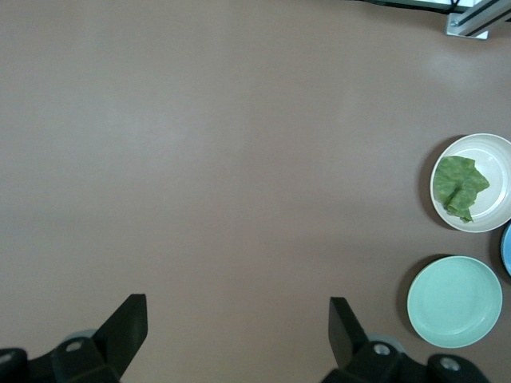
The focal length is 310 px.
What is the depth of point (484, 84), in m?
0.61
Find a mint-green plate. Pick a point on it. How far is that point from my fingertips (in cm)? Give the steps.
Where the fingertips would meet: at (238, 311), depth ~ 16.4 cm
Mint-green plate: at (455, 295), depth ~ 64.6 cm
Ahead = object depth - fingertip depth = 64.6 - 16.4 = 48.2 cm
Right of the fingertips ~ 42.6 cm
Down from the fingertips ~ 15.0 cm
Straight-line distance = sqrt(ahead**2 + right**2 + down**2) = sqrt(48.2**2 + 42.6**2 + 15.0**2) = 66.1 cm
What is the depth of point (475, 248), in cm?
64.4
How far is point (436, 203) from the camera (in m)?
0.61
